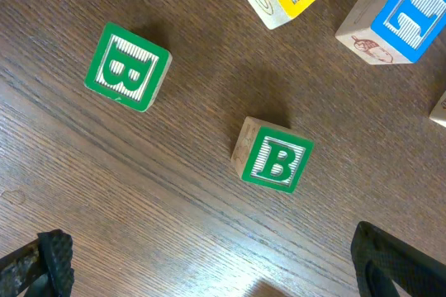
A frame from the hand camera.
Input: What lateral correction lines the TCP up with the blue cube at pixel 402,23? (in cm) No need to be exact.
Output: Right by 9 centimetres.
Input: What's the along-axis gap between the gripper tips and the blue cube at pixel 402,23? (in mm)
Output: 64 millimetres.
